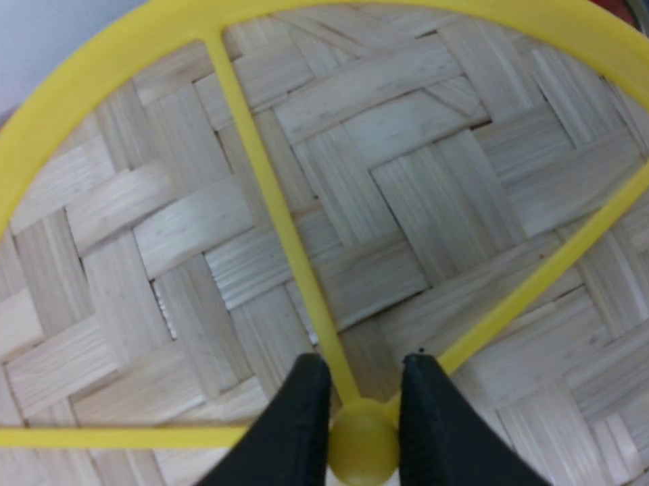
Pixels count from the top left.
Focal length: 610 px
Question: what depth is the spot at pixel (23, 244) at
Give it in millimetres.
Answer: 133 millimetres.

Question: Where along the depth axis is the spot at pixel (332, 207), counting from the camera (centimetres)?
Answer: 12.6 centimetres.

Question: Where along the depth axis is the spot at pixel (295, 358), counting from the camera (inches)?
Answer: 4.8 inches.

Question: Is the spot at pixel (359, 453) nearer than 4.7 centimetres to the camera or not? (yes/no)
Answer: No.

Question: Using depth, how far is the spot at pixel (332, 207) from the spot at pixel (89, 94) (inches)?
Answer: 2.3 inches.

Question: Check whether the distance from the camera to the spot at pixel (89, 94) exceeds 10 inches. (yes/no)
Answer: No.

